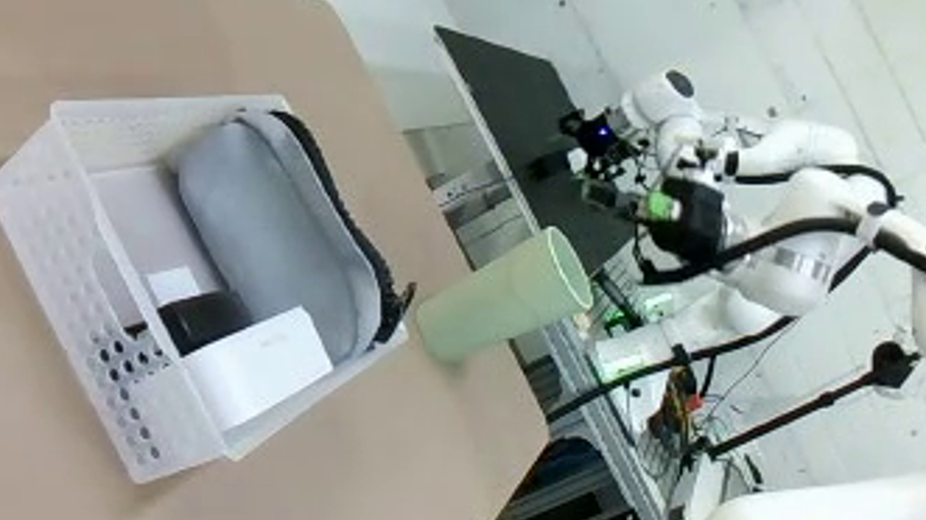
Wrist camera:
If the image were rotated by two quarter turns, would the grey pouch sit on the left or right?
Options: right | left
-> right
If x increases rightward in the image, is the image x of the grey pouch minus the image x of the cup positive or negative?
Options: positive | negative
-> negative
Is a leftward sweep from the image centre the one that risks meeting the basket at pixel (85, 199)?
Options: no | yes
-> yes
